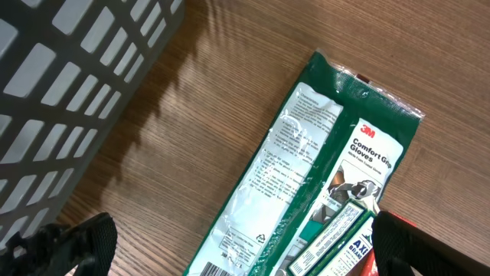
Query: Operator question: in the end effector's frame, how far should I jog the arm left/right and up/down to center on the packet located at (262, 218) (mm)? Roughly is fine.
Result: 16 mm to the right / 96 mm down.
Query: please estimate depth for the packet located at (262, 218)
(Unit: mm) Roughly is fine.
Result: About 231 mm.
